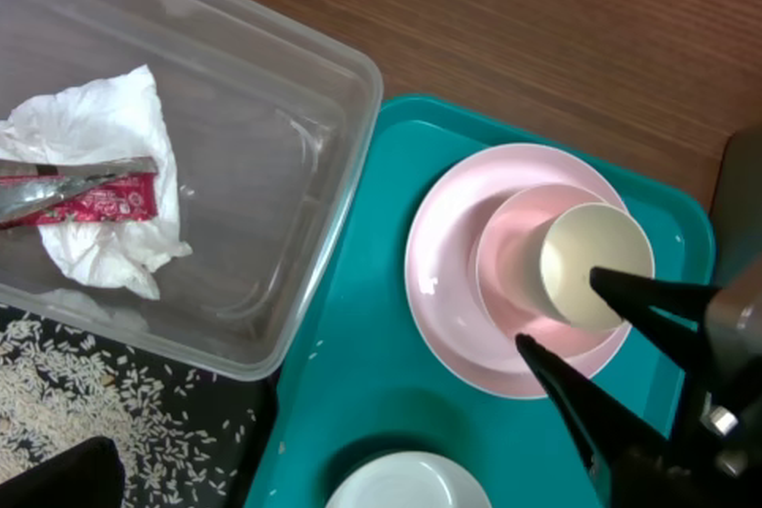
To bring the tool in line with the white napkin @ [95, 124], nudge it left.
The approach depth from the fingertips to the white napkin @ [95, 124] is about twenty-six centimetres.
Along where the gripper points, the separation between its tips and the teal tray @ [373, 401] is twenty-three centimetres.
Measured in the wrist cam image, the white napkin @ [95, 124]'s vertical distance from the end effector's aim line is two centimetres up.
